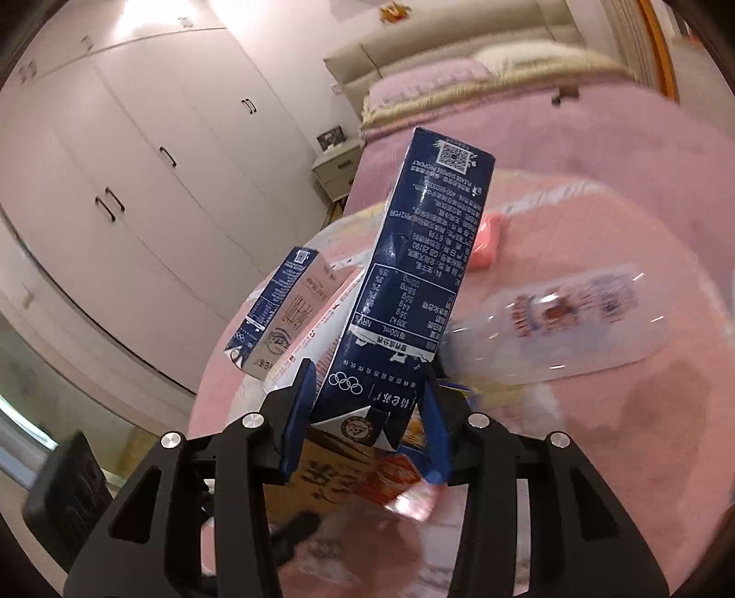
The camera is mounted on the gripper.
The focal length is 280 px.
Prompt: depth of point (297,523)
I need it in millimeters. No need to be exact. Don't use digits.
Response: one hundred six millimetres

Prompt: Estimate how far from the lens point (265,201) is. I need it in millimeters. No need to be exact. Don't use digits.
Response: one thousand four hundred ninety-four millimetres

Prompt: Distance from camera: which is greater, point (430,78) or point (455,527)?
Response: point (430,78)

